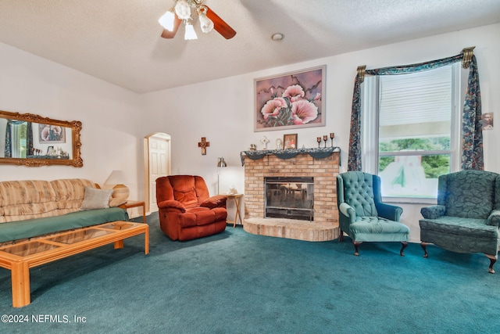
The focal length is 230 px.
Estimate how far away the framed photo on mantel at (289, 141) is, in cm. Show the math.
Edge pixels: (290, 133), (290, 148)
Physical span ~ 27.0 cm
Span in the image = 148 - 133 = 15 px
Distance = focal length * physical span / span in the image = 230 * 27.0 / 15 = 414.0 cm
